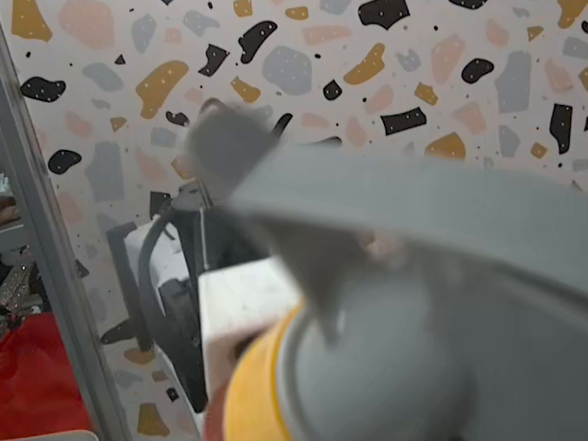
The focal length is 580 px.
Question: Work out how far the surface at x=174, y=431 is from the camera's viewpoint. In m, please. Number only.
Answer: 0.823

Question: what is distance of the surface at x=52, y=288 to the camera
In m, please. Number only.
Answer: 0.721

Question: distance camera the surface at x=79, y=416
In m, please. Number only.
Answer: 0.815

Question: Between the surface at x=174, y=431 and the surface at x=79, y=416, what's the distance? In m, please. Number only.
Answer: 0.125

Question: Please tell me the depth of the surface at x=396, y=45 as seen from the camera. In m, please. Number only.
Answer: 0.661

